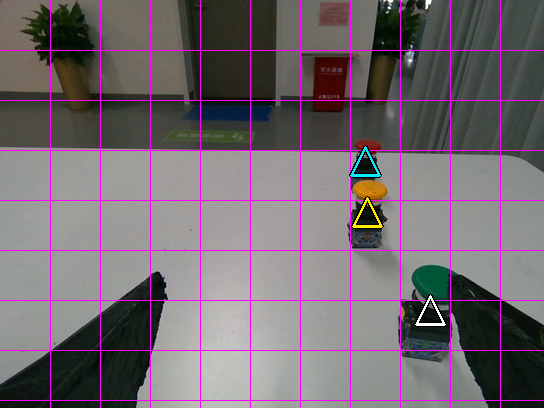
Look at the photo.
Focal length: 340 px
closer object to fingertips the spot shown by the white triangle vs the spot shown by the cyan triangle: spot shown by the white triangle
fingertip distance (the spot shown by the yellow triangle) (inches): 11.3
